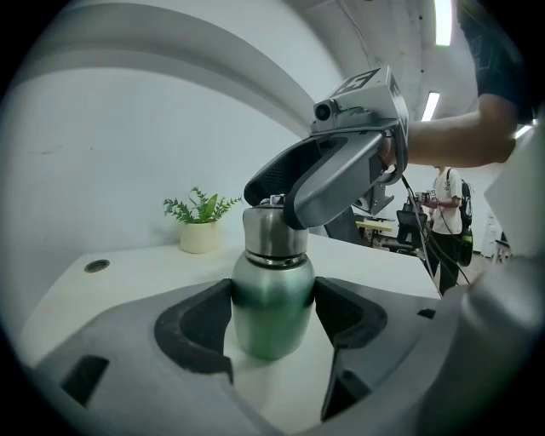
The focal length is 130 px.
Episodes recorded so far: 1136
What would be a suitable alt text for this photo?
Two grippers hold a green and silver bottle above a white table, with a potted plant behind it.

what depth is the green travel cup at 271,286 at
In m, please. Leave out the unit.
0.067

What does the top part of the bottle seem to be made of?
Shiny metal

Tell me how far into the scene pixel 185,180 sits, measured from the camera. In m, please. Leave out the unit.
0.349

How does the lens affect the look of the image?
It gives a wide fisheye view with curved distortion and dark, rounded corners.

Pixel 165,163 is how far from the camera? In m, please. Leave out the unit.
0.298

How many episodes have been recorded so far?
1136 episodes

